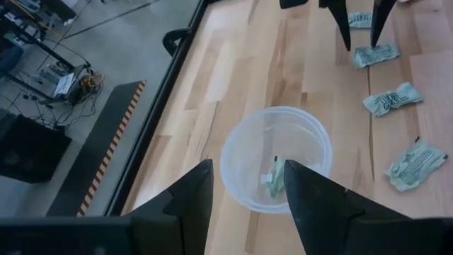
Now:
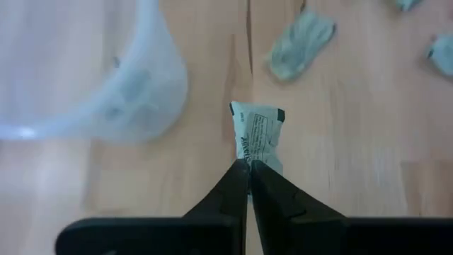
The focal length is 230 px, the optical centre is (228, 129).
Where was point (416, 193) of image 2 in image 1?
out of view
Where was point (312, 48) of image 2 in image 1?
[426, 170]
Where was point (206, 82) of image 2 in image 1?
[338, 181]
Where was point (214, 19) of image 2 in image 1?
[345, 137]
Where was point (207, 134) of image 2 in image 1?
hidden
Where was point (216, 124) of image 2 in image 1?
hidden
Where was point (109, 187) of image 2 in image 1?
[264, 240]
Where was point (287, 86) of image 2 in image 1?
[403, 195]
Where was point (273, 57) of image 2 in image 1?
[392, 173]
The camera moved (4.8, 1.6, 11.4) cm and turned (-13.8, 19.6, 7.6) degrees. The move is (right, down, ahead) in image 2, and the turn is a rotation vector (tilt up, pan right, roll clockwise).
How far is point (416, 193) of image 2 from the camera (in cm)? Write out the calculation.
Match in image 1: out of view, so can't triangulate
Depth ≈ 13.0 cm
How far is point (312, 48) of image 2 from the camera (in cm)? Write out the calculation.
Match in image 1: (426, 170)
Lens distortion: small
Corrected for the turn = (426, 170) rotated by (13.8, -19.6, -7.6) degrees = (316, 94)
Parallax in y = 94 - 48 = 46 px
Pixels from centre = 94 - 129 = -35 px
Depth = (focal length · move down - pixels from centre · move ahead) / parallax = (230 · 1.6 - (-35) · 11.4) / 46 = (368 - (-399)) / 46 = 767 / 46 = 16.7 cm
